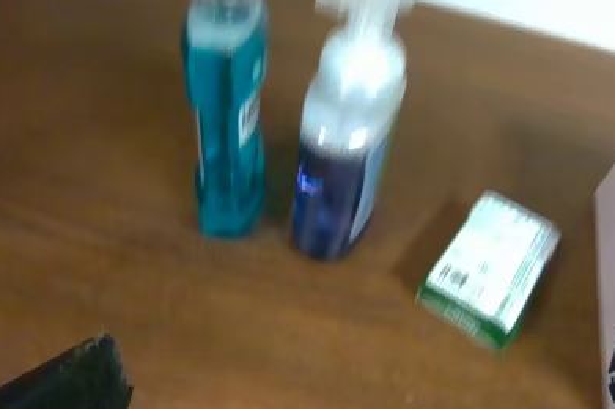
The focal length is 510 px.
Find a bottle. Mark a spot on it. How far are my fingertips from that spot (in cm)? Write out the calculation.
Where the fingertips would meet: at (371, 361), depth ≈ 9.5 cm
Bottle: at (225, 19), depth ≈ 21.8 cm
Ahead = object depth - fingertip depth = 21.8 - 9.5 = 12.3 cm
Right of the fingertips ≈ -6.4 cm
Down from the fingertips ≈ -10.3 cm
Total distance = √(ahead² + right² + down²) = √(12.3² + (-6.4)² + (-10.3)²) = 17.3 cm
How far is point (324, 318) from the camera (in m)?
0.277
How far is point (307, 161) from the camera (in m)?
0.260
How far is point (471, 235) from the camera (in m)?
0.307
